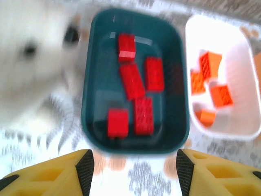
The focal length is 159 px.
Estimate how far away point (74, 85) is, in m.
0.28
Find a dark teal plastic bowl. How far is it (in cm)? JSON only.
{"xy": [97, 110], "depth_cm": 27.8}
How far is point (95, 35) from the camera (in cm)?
27.1
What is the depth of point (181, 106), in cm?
26.9
